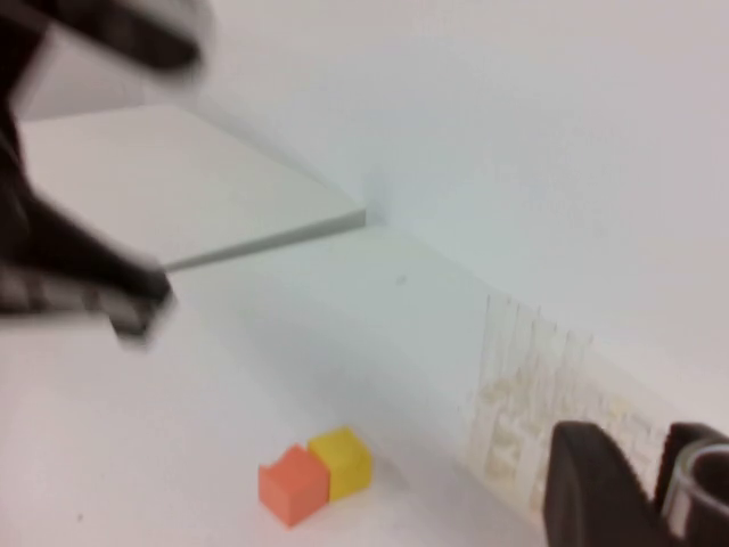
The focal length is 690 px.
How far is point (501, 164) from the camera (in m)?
0.73
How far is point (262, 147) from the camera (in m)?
1.13
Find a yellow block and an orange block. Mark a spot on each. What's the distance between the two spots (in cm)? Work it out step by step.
Yellow block: at (343, 452), depth ≈ 49.4 cm
Orange block: at (294, 484), depth ≈ 46.5 cm
Gap in the image plane ≈ 3.5 cm
Depth gap = 49.4 - 46.5 = 2.9 cm
Distance = √(gap in the image plane² + depth gap²) = √(3.5² + 2.9²) = 4.5 cm
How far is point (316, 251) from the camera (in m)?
0.82
